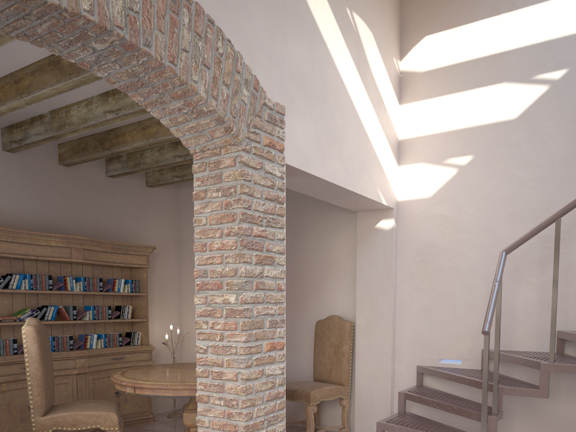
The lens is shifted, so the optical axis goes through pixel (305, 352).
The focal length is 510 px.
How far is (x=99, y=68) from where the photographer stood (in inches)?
96.9

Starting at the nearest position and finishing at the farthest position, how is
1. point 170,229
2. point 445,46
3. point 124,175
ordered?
point 445,46 < point 124,175 < point 170,229

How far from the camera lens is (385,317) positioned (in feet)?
16.1

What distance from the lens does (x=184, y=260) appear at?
6399 mm

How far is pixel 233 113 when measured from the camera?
281cm

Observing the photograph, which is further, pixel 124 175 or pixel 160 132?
pixel 124 175

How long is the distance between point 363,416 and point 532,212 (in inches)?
94.4

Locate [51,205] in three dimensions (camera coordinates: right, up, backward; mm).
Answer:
(-2478, 1432, -4978)

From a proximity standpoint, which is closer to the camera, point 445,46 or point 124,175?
point 445,46

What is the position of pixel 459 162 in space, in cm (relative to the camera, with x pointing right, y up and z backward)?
(136, 168, -452)

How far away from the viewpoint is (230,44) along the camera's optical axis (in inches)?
109

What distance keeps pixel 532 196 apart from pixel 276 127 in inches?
91.3

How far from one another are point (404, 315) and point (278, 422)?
208cm

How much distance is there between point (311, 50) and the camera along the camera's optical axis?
3457 millimetres

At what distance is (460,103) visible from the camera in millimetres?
4470

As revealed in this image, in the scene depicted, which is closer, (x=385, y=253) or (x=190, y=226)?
(x=385, y=253)

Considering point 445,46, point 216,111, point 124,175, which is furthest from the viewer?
point 124,175

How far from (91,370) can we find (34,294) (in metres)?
0.89

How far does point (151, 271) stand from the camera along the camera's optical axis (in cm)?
606

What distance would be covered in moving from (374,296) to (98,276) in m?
2.91

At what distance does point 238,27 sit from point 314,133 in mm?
881

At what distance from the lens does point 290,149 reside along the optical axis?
10.9 ft

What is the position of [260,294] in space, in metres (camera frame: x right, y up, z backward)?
(-0.27, 0.35, -3.09)
